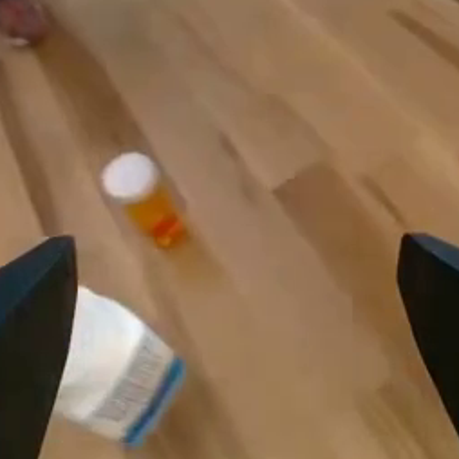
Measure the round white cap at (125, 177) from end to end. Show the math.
Actual span ≈ 2.9 cm
Edges: (102, 177), (158, 177)
Span in the image = 158 - 102 = 56 px
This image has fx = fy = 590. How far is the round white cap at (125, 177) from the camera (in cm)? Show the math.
Depth = focal length · actual span / span in the image = 590 · 2.9 / 56 = 30.6 cm
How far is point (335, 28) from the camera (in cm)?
39.3
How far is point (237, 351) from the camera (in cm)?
29.0
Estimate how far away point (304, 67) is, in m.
0.38
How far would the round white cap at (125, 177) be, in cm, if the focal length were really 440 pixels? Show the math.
Depth = focal length · actual span / span in the image = 440 · 2.9 / 56 = 22.8 cm
